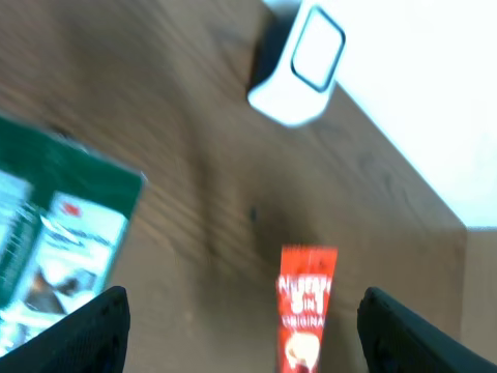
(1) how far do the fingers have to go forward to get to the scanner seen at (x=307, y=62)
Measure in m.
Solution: 0.339 metres
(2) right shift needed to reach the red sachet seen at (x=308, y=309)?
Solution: yes
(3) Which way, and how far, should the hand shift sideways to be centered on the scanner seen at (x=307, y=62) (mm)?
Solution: 75 millimetres to the right
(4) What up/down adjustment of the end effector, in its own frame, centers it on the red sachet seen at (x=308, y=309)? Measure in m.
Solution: 0.060 metres down
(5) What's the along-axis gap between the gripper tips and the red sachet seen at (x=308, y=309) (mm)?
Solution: 56 millimetres
